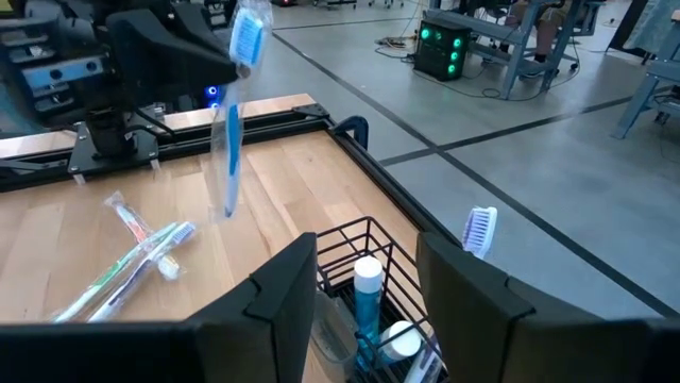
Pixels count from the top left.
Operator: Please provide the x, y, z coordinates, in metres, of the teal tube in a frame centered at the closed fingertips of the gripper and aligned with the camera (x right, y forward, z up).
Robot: [0.013, 0.172, -0.069]
